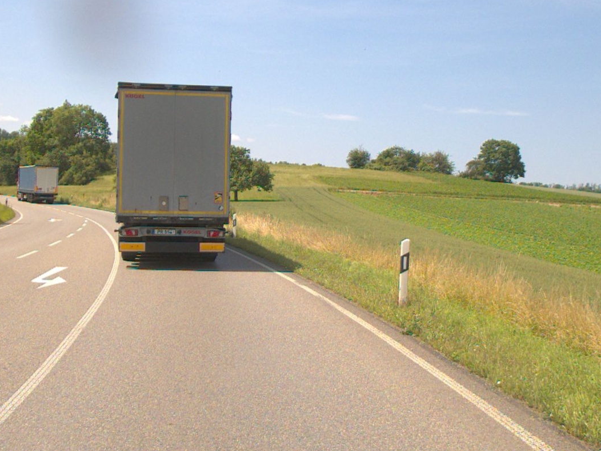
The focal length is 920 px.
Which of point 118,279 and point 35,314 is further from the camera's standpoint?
point 118,279

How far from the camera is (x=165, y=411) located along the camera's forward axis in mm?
6900

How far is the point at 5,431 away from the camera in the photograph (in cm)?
622

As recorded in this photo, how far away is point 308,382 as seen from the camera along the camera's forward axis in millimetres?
7892

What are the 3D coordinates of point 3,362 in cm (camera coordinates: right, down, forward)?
(-285, 125, 879)

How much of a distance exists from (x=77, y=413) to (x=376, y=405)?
2.25m

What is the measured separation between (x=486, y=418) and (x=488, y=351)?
272cm

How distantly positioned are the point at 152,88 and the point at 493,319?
1050cm

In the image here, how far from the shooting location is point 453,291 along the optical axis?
15565 mm

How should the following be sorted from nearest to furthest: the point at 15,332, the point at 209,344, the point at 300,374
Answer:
the point at 300,374
the point at 209,344
the point at 15,332

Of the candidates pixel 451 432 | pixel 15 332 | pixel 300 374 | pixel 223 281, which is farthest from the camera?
pixel 223 281

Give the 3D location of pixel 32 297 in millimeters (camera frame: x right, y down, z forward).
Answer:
(-4225, 1081, 14460)

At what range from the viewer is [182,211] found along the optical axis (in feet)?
65.6

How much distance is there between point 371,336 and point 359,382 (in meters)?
2.79

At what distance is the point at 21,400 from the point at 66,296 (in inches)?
303

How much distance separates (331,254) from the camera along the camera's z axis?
23.8m

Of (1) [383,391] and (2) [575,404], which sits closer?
(2) [575,404]

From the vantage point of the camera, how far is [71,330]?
36.1 feet

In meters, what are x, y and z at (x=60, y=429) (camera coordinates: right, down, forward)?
(-1.68, 1.36, 6.42)

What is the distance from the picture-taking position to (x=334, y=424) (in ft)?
21.4

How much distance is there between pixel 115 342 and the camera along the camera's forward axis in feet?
32.9

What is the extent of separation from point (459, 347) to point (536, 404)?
246 centimetres

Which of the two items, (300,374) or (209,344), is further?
(209,344)
